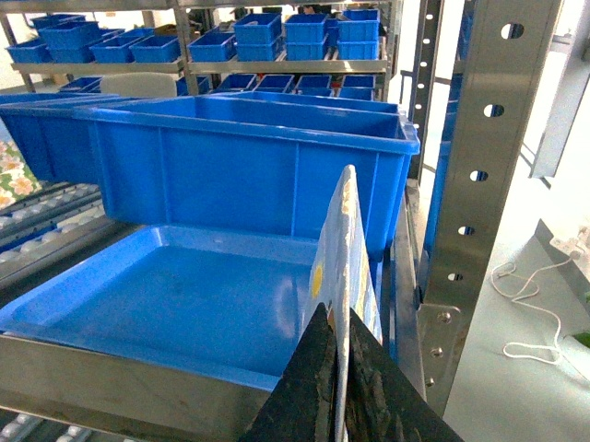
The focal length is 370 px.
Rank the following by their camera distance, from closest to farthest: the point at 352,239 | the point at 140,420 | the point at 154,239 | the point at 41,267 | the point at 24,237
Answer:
the point at 352,239 < the point at 140,420 < the point at 41,267 < the point at 154,239 < the point at 24,237

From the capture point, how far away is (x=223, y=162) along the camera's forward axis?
491 millimetres

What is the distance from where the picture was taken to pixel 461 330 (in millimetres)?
370

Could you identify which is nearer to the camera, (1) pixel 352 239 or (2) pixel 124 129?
(1) pixel 352 239

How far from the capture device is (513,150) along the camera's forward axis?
0.892 feet

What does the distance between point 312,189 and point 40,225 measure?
562 mm

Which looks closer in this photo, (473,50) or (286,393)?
(286,393)

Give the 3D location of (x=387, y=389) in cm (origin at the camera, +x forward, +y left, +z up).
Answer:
(6.9, -1.6, -3.0)

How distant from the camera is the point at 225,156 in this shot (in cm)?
48.6

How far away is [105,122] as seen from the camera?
50.5 centimetres

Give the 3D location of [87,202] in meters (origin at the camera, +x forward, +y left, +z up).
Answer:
(0.802, 0.473, 0.061)

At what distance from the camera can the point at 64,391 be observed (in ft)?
1.045

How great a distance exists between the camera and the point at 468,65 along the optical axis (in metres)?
0.252

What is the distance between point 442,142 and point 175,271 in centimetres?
34.8

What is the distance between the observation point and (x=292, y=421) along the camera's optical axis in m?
0.062

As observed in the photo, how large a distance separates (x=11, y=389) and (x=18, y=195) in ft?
1.238

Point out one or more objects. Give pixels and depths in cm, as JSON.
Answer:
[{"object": "perforated steel post", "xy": [479, 184], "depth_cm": 29.0}, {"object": "thin pale sheet", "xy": [343, 239], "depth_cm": 10.6}]

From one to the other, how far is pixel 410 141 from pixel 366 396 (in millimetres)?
415
